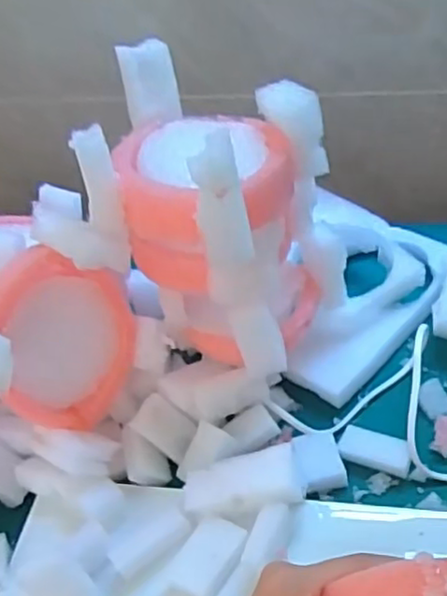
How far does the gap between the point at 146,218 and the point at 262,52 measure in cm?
28.9

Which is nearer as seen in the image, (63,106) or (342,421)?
(342,421)

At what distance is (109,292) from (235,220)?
0.126 metres

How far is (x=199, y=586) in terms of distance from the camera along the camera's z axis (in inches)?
15.16

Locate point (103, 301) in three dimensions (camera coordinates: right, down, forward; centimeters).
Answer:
(-7.2, 0.7, 45.7)

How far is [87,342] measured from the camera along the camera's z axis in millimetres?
455

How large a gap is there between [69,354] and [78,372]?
0.043ft

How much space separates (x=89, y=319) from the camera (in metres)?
0.454

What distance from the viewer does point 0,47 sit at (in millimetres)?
715

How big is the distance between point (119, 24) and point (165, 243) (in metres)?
0.296

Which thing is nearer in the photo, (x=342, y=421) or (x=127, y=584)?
(x=127, y=584)

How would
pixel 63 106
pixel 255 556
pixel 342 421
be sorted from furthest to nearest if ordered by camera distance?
pixel 63 106
pixel 342 421
pixel 255 556

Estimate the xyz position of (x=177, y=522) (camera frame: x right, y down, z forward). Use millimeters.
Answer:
(-30, 140, 413)

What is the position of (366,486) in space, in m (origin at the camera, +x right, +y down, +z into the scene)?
(0.093, 0.124, 0.429)

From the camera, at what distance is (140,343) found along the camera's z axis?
47.3cm

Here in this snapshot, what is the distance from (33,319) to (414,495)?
25.7cm

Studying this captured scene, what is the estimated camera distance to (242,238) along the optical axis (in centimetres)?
37.4

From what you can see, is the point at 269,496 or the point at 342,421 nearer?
the point at 269,496

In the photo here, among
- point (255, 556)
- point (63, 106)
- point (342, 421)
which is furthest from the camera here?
point (63, 106)

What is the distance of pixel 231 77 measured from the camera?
684mm

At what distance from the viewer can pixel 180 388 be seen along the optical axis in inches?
18.14

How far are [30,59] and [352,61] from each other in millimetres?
287

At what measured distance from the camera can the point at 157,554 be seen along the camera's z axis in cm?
40.5
